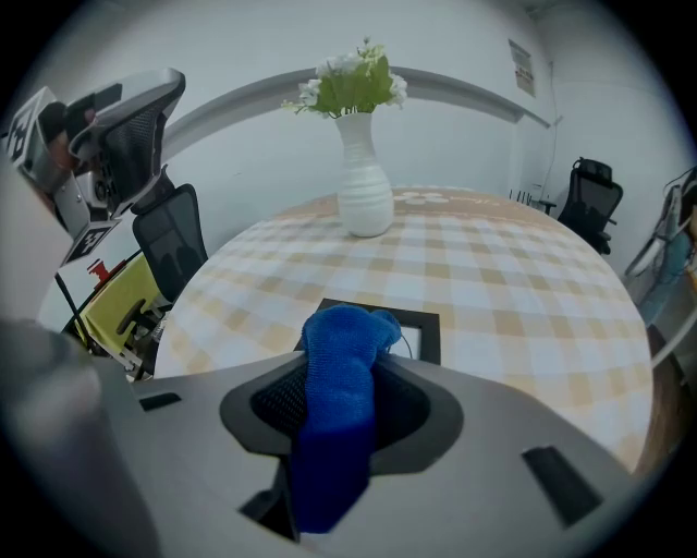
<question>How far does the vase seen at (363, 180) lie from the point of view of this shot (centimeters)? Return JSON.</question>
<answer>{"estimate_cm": 23.7}</answer>
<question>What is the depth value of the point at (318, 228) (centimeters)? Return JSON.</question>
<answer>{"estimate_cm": 37.8}</answer>
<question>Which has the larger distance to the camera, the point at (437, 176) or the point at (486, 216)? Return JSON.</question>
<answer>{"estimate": "point at (437, 176)"}</answer>
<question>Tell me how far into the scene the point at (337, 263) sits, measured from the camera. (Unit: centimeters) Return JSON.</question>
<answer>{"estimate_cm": 24.3}</answer>
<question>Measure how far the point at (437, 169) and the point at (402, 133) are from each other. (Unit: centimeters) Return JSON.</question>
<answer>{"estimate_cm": 41.2}</answer>
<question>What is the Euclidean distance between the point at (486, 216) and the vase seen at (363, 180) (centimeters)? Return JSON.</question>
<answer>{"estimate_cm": 30.7}</answer>
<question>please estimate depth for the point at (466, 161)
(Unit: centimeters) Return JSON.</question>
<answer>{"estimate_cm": 108.1}</answer>
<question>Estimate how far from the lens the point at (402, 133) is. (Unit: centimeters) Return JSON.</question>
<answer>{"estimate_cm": 93.5}</answer>
